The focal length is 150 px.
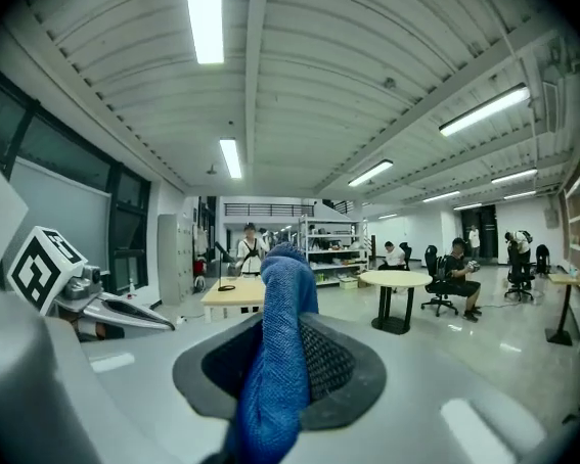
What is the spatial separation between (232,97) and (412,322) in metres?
3.731

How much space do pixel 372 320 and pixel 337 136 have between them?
9.386 ft

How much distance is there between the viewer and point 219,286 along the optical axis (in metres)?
1.498

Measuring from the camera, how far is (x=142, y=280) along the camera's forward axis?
7.172 feet

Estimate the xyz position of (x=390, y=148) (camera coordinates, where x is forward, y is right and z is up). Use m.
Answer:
(2.239, 1.744, 1.452)

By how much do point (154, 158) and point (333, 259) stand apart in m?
4.866

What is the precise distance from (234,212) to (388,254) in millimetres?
5145

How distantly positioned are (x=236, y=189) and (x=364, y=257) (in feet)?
13.466

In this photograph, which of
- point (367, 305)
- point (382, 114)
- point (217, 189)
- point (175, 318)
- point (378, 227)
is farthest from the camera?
point (378, 227)

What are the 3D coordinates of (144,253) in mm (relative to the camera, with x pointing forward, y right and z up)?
(2271, -2818, -410)

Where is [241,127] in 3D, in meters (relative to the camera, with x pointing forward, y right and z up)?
(1.827, -0.646, 1.446)

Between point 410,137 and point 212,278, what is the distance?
18.864 ft

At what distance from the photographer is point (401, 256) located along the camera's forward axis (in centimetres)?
306.5

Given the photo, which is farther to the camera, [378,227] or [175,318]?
[378,227]

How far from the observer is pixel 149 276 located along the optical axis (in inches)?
89.09

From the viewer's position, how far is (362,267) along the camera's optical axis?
170.67 inches

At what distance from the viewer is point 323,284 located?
4090 millimetres

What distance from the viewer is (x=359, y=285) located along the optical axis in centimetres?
376.1

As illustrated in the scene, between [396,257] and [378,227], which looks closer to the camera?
[396,257]

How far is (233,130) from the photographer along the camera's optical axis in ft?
6.150

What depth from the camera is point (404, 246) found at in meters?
3.244

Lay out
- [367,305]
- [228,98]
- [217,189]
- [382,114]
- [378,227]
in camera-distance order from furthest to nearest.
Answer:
1. [378,227]
2. [217,189]
3. [367,305]
4. [382,114]
5. [228,98]

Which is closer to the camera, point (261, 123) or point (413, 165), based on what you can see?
point (261, 123)
